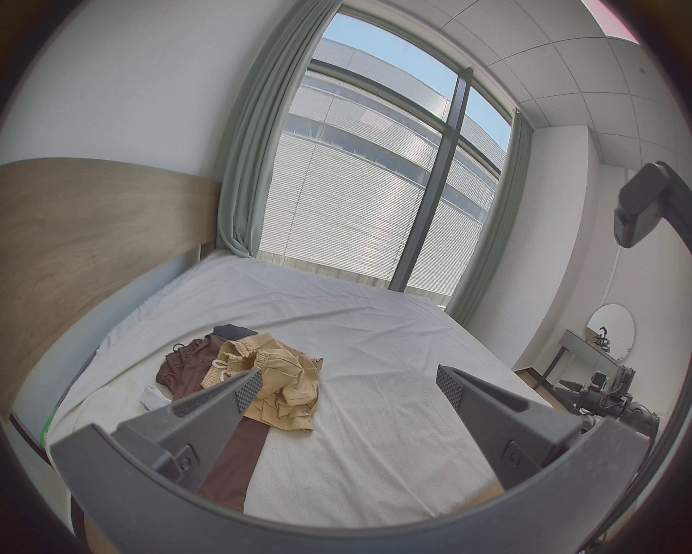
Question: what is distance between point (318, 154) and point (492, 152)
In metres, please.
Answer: Straight line: 1.91 metres.

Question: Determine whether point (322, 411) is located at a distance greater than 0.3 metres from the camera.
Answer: Yes.

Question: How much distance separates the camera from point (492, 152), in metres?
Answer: I'd estimate 1.48 metres.

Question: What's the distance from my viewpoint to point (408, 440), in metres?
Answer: 0.40 metres from the camera.

